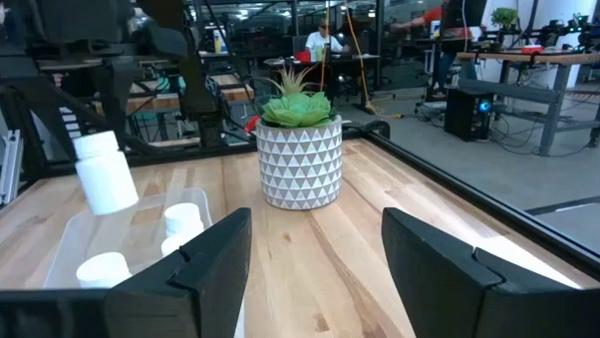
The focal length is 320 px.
Query: Depth estimate for pixel (115, 96), please. Tell me briefly.
Result: The camera is separated from pixel (115, 96) by 283 millimetres.
Query: What is the depth value of pixel (80, 224)? Tell me briefly.
Result: From where the picture was taken, pixel (80, 224) is about 474 millimetres away.
Query: In the actual world, pixel (310, 9) is how far from pixel (80, 224)? Tell me briefly.
Result: The Euclidean distance from pixel (310, 9) to pixel (80, 224) measures 3994 millimetres.
Query: How far is pixel (228, 173) located from pixel (262, 139)? Tell me briefly.
Result: Pixel (228, 173) and pixel (262, 139) sit about 193 millimetres from each other.
Query: Give the depth of pixel (228, 173) relative to the camera. Tell me briefly.
Result: The z-distance from the camera to pixel (228, 173) is 638 millimetres.
Query: Find the distance between pixel (493, 142) and the camera. Tell me briefly.
Result: The camera is separated from pixel (493, 142) by 3228 millimetres.
Query: What is the distance between the camera and pixel (262, 139)? Tell me briefly.
Result: The z-distance from the camera to pixel (262, 139) is 474 millimetres.
Query: Where along the depth axis is pixel (310, 9), counting from the camera? Tell me briefly.
Result: From the lens, pixel (310, 9) is about 3900 millimetres away.
